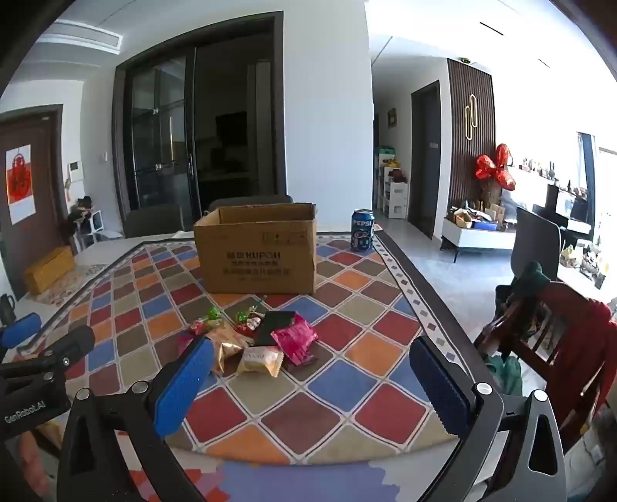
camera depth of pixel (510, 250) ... 2.101 m.
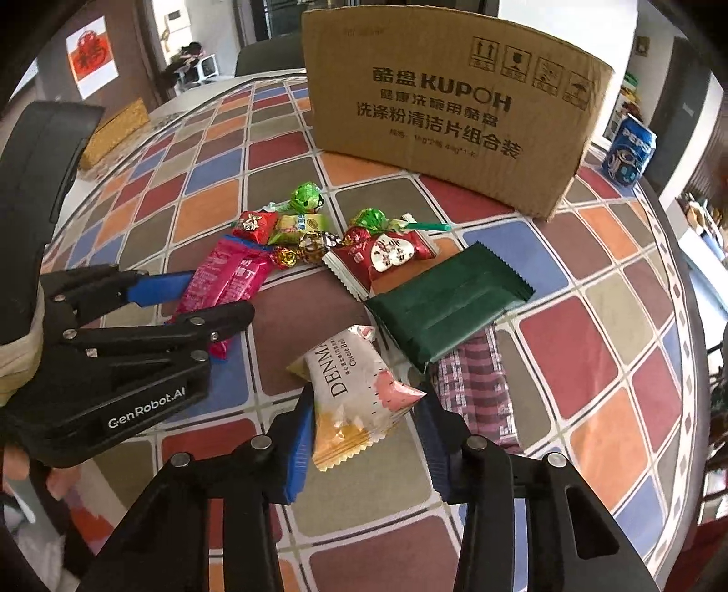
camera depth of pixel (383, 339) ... 0.150 m.
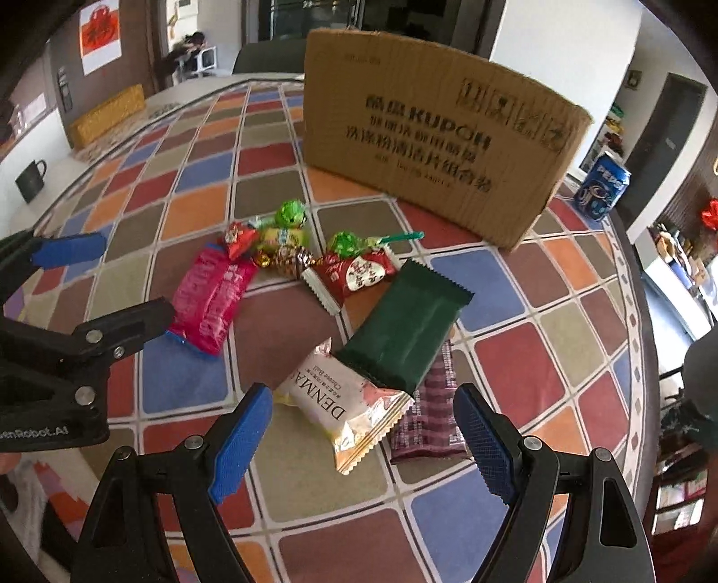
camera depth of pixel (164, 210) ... 0.217 m.
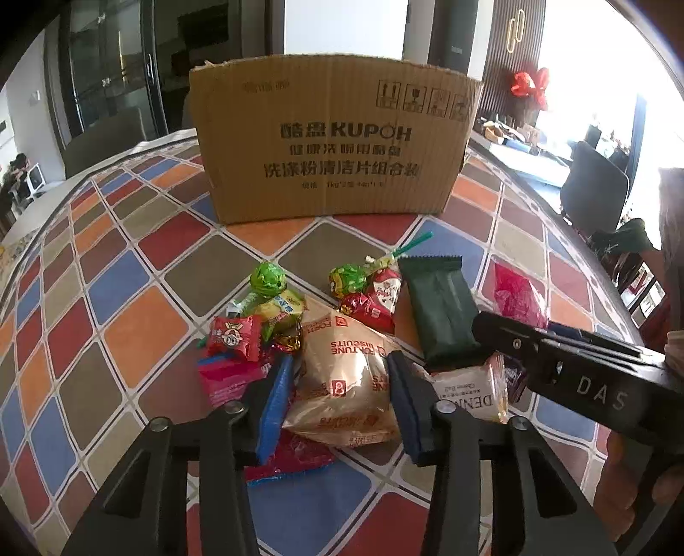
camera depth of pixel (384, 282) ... 0.170 m.
